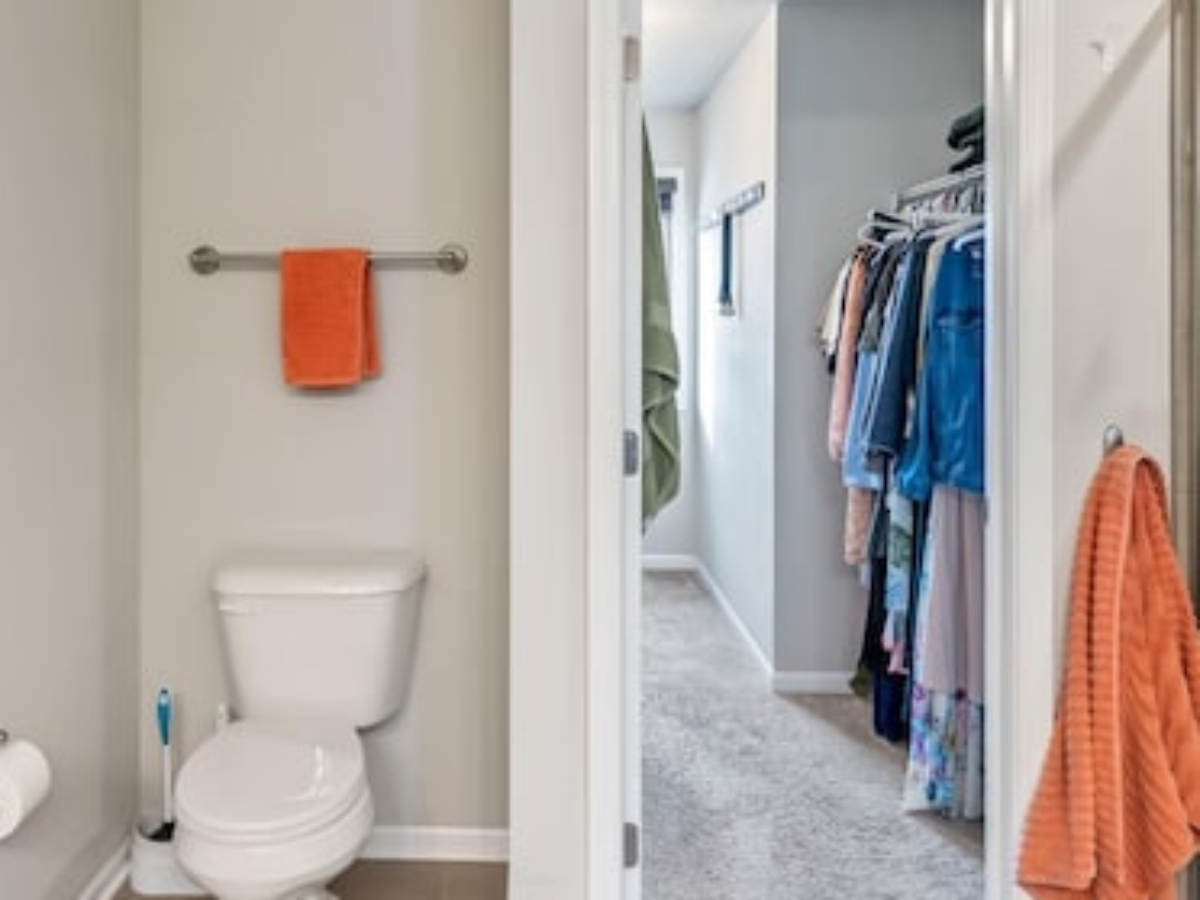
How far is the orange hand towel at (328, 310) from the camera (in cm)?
221.1
